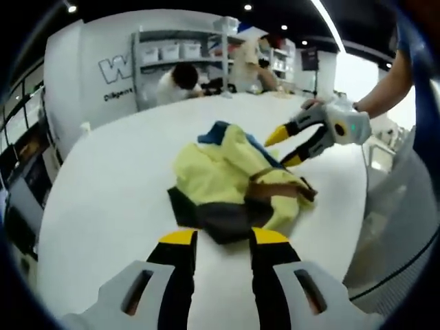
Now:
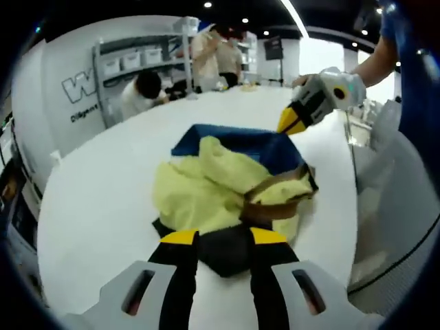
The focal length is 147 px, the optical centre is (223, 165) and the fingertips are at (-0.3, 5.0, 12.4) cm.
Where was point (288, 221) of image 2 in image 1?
[287, 200]
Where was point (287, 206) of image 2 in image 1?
[287, 187]
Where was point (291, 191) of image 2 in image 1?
[291, 175]
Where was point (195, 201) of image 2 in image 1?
[210, 177]
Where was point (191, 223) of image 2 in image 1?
[201, 192]
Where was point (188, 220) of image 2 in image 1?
[200, 189]
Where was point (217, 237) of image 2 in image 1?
[221, 208]
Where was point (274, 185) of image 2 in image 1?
[277, 170]
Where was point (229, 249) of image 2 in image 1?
[231, 221]
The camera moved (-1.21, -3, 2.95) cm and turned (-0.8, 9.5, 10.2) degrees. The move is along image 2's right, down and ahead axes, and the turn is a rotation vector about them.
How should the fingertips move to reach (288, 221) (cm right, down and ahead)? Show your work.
Same point in image 1: (287, 200)
Lens distortion: too large to triangulate
Estimated depth ≈ 15.0 cm
Right of the camera ≈ 7.6 cm
Down from the camera ≈ 6.5 cm
From the fingertips = (right, down, depth) − fingertips = (7.6, 6.5, 15.0) − (-0.3, 5.0, 12.4) = (7.9, 1.5, 2.6) cm
Between the fingers? no
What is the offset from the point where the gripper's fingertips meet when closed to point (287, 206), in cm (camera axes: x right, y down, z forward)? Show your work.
Same point in image 1: (287, 187)
Lens distortion: too large to triangulate
Estimated depth ≈ 15.5 cm
Right of the camera ≈ 7.5 cm
Down from the camera ≈ 4.8 cm
From the fingertips = (right, down, depth) − fingertips = (7.5, 4.8, 15.5) − (-0.3, 5.0, 12.4) = (7.8, -0.2, 3.1) cm
Between the fingers? no
